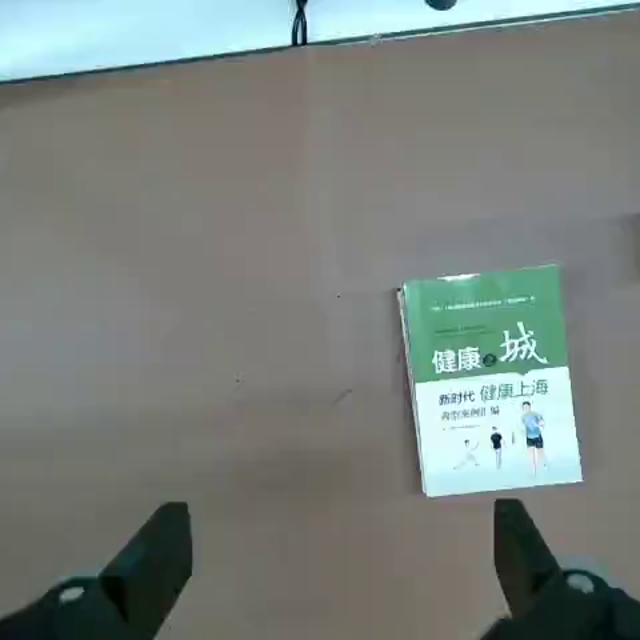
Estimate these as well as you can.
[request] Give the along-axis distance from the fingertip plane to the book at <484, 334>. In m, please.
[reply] around 0.415m
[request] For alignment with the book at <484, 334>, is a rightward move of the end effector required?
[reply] yes
